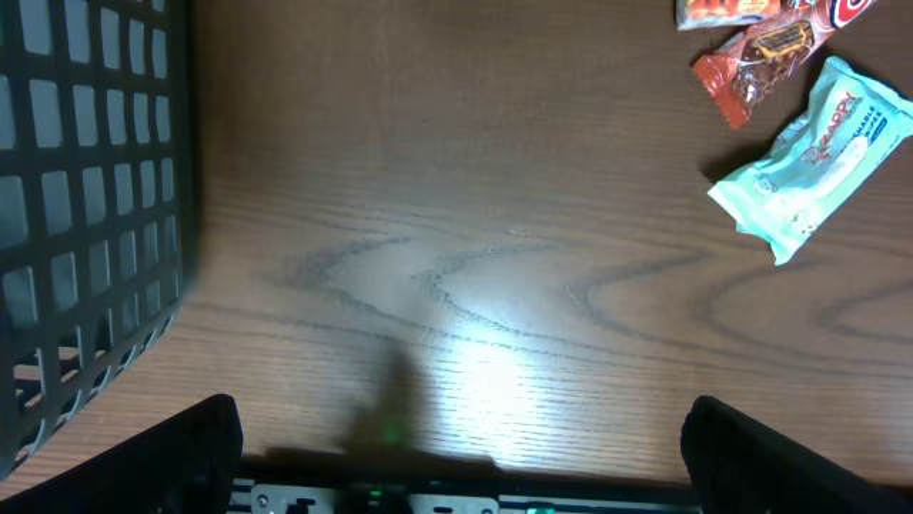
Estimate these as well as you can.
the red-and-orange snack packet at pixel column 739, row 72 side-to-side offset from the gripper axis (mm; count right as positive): 180
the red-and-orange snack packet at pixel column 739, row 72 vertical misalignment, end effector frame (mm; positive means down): -50
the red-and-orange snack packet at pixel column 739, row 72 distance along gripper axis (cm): 25
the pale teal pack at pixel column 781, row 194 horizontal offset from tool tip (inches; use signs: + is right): 8
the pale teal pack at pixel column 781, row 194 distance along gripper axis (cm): 21
